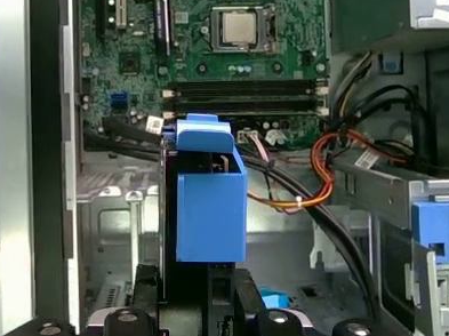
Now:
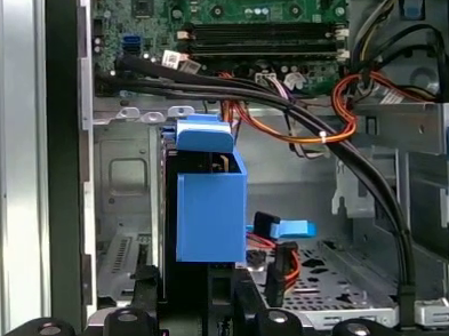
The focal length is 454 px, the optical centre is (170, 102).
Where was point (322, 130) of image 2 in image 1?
[299, 194]
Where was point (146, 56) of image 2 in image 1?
[133, 113]
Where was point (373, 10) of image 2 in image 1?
[352, 66]
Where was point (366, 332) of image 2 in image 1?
on the gripper
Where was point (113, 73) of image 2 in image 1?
[101, 130]
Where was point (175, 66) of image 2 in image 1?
[158, 132]
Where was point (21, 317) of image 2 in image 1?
out of view
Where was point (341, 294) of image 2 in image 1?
out of view
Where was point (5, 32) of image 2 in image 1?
out of view
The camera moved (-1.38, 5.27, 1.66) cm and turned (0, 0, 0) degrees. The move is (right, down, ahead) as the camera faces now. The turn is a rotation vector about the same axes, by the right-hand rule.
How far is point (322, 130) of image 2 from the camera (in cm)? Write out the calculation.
In image 1: (299, 194)
Lens distortion: small
Corrected for the turn = (299, 194) rotated by (0, 0, 0) degrees = (299, 194)
Shift in y = 194 − 130 = 64 px
Pixels from centre = 194 − 102 = 92 px
Depth = (focal length × move down − pixels from centre × move ahead) / shift = (454 × 5.27 − 92 × 1.66) / 64 = (2392.58 − 152.72) / 64 = 2239.86 / 64 = 35.0 cm
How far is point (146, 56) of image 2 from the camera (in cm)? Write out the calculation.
In image 1: (133, 113)
Lens distortion: small
Corrected for the turn = (133, 113) rotated by (0, 0, 0) degrees = (133, 113)
Shift in y = 113 − 56 = 57 px
Pixels from centre = 113 − 102 = 11 px
Depth = (focal length × move down − pixels from centre × move ahead) / shift = (454 × 5.27 − 11 × 1.66) / 57 = (2392.58 − 18.26) / 57 = 2374.32 / 57 = 41.7 cm
